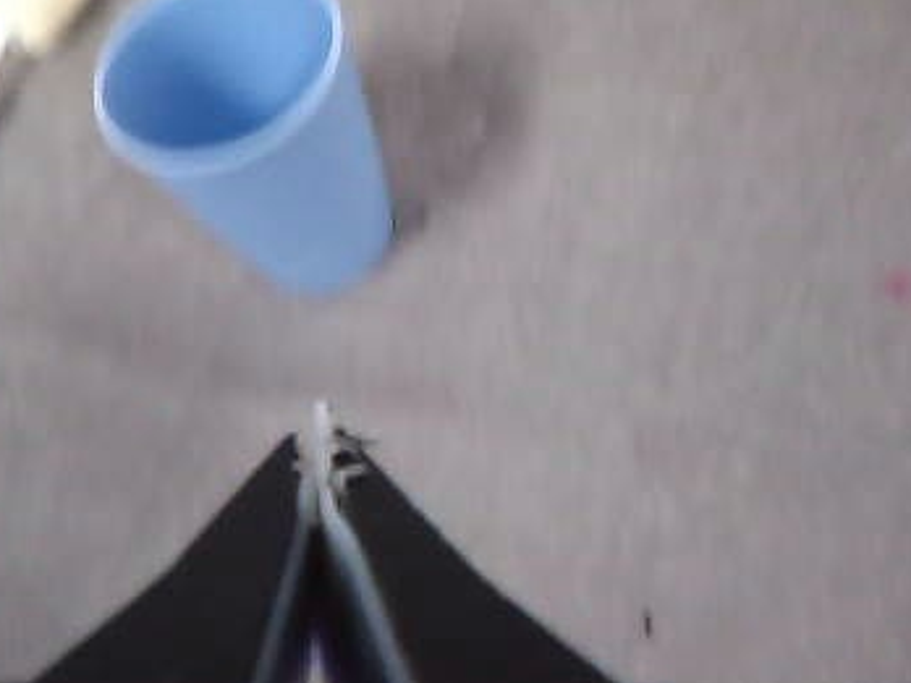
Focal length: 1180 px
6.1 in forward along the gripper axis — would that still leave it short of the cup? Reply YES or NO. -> YES
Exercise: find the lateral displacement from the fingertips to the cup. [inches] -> 1.3 in left
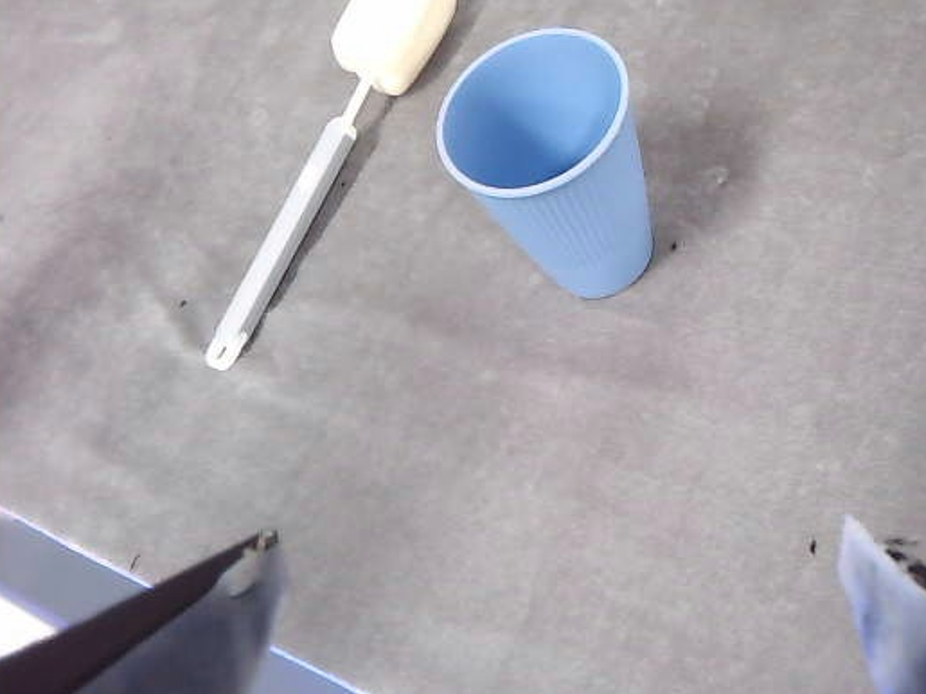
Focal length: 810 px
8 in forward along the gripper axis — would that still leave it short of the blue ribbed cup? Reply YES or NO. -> YES
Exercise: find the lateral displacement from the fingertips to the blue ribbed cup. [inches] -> 0.6 in left
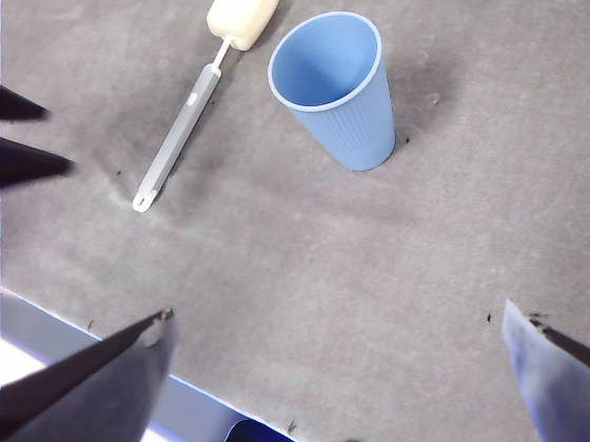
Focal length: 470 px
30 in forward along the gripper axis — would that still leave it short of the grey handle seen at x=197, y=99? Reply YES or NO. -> NO
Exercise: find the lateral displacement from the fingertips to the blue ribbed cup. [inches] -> 0.6 in left
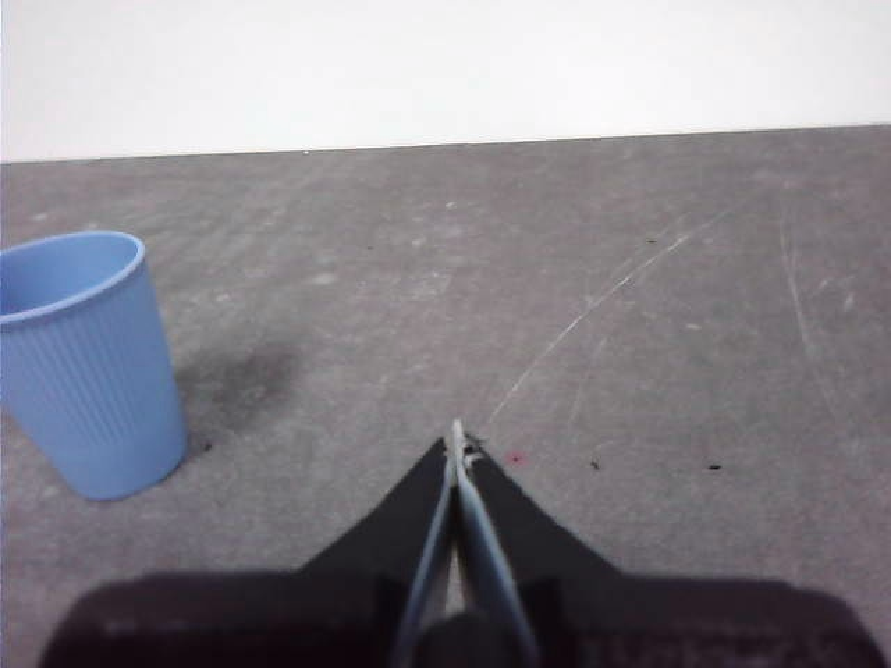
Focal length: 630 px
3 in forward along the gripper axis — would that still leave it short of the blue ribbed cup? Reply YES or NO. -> YES
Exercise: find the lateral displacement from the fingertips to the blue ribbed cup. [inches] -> 5.9 in left
